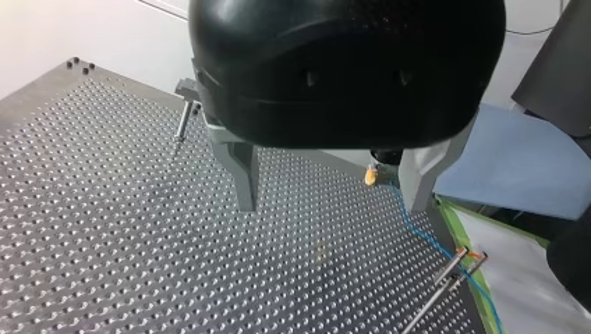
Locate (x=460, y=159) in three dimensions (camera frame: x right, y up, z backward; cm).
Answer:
(41.4, 5.4, -109.5)

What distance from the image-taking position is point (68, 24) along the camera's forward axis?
1.215 m

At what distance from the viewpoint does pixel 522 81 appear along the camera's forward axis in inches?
59.37

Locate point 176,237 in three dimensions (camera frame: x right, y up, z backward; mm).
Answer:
(-160, -74, -548)

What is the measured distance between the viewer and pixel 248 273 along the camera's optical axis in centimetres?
54.6

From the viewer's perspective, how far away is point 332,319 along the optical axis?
54.0 centimetres

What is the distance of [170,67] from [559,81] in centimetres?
121.2

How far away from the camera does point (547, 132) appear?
51.16 inches

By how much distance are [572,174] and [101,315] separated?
1181 millimetres

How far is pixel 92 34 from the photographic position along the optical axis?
1231mm

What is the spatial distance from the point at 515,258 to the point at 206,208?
2.152 ft

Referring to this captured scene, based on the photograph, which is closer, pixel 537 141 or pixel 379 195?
pixel 379 195

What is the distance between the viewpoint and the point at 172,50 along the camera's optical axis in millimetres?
1258

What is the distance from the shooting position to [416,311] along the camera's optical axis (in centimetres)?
61.7

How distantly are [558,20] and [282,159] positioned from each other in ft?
3.789

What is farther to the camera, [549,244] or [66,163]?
[549,244]

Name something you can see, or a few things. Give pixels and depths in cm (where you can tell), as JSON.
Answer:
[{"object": "thin post", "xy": [452, 265], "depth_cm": 48.9}, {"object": "blue cable", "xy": [436, 242]}]

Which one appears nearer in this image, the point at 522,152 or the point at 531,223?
the point at 522,152
